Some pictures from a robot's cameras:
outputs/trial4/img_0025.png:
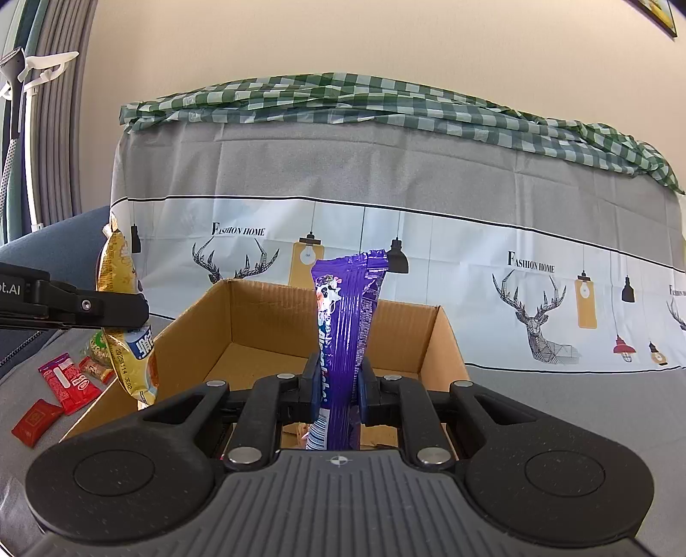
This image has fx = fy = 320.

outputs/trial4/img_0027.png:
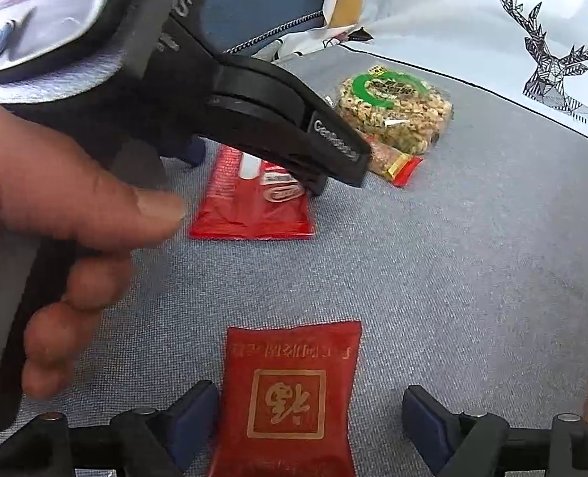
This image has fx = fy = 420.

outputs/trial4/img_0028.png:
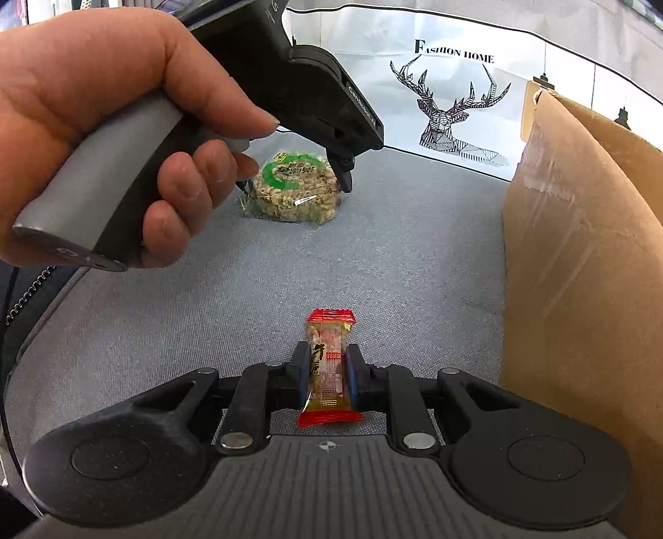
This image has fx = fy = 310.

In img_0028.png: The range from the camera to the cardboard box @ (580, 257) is 3.8 in.
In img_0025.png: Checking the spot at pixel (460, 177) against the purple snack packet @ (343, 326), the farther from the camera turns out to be the spot at pixel (460, 177).
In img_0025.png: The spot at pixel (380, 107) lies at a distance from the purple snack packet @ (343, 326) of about 23.3 in.
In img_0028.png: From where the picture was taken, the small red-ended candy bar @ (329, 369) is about 5.2 in away.
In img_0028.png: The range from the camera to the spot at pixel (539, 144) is 6.9 in.
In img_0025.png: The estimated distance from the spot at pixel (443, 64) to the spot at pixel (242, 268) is 27.7 in.
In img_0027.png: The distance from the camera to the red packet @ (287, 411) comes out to 5.3 in.
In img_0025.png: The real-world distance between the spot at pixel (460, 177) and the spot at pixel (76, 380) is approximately 29.8 in.
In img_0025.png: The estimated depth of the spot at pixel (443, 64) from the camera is 25.3 in.
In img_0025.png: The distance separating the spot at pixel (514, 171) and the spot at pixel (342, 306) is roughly 25.6 in.
